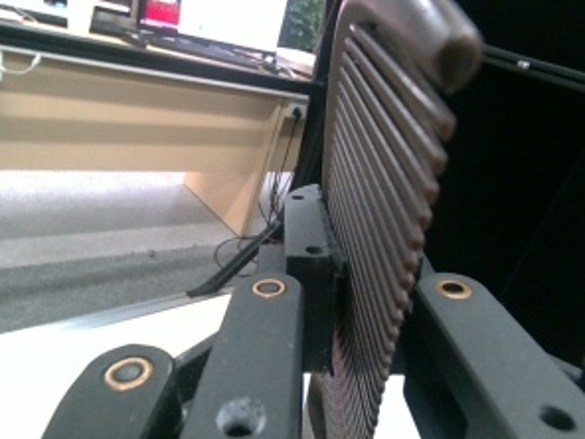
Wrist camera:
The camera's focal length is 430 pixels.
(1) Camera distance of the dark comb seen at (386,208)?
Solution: That's 6.8 centimeters.
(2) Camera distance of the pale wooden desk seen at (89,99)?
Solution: That's 131.6 centimeters.
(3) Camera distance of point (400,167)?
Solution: That's 6.3 centimeters.
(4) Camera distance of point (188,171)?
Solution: That's 167.7 centimeters.
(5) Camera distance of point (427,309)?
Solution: That's 7.2 centimeters.
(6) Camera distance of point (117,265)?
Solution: That's 154.9 centimeters.
